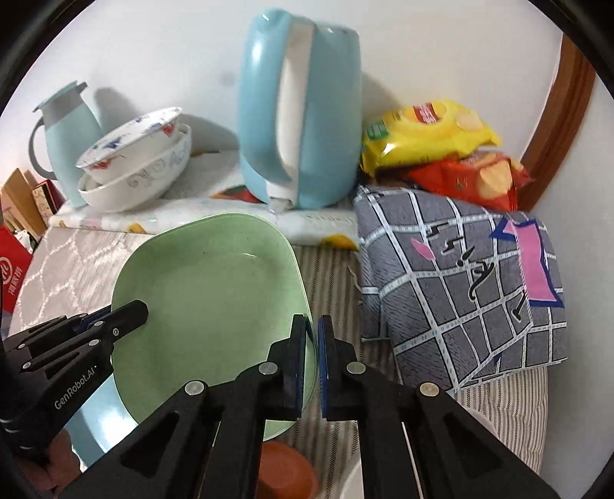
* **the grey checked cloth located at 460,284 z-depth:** 17.7 cm.
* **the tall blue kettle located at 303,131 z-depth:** 18.6 cm.
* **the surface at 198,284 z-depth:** 16.2 cm.
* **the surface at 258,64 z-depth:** 10.8 cm.
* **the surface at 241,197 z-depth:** 27.8 cm.
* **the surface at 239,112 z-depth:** 13.0 cm.
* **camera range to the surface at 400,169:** 26.6 cm.
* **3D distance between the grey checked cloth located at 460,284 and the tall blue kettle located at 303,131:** 19.3 cm.
